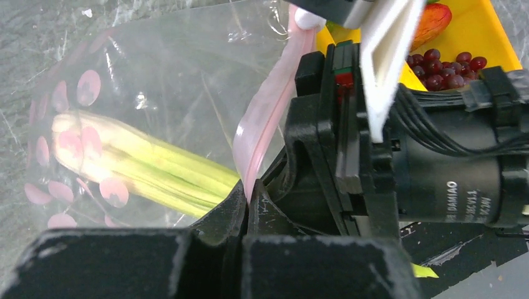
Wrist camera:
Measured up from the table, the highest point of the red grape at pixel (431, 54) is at 47 mm.
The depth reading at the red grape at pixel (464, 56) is 406 mm.
